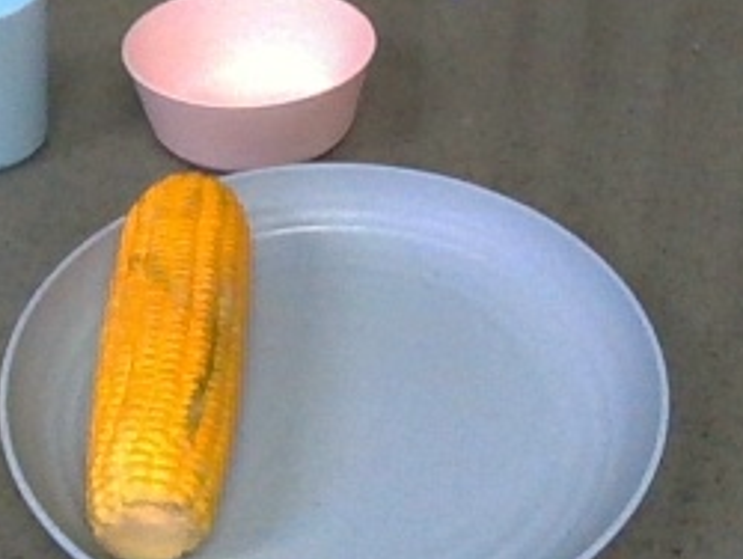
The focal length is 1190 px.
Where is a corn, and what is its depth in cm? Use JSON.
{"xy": [167, 388], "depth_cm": 36.6}
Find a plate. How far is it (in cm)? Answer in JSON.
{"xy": [450, 432], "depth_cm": 40.3}
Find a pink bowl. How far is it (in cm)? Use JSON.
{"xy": [245, 69], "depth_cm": 60.2}
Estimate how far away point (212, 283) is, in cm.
40.6
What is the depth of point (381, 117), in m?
0.584
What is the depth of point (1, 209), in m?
0.524
